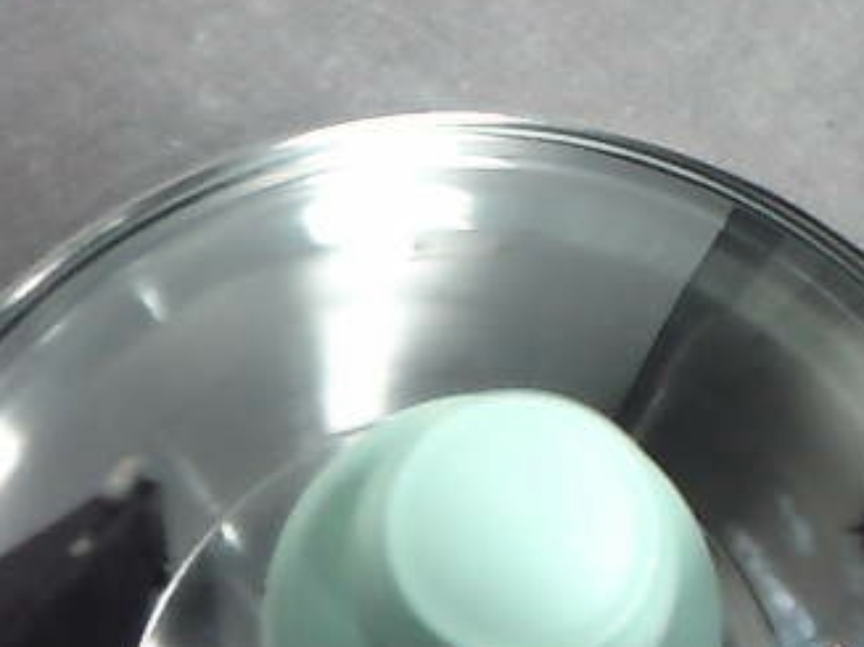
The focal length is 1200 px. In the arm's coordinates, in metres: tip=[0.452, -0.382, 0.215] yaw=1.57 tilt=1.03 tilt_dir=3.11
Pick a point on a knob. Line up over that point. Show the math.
Knob: pixel (495, 606)
Spot straight below the gripper: (529, 508)
Offset right in the picture ≈ -0.003 m
Offset up in the picture ≈ -0.013 m
Picture right, in the arm's axes = (cos(yaw), sin(yaw)) = (cos(1.57), sin(1.57)) = (0.001, 1.000)
Picture up, in the arm's axes = (-sin(yaw), cos(yaw)) = (-1.000, 0.001)
Move = offset right × picture right + offset up × picture up = -0.003 × (0.001, 1.000) + (-0.013) × (-1.000, 0.001) = (0.013, -0.003) m
Target = tip + move = (0.452, -0.382) + (0.013, -0.003) = (0.465, -0.385) m
Length of the move = √(0.013² + (-0.003)²) = 0.013 m
Lined up before moving (within 0.02 m)? 0.013 < 0.02, so yes
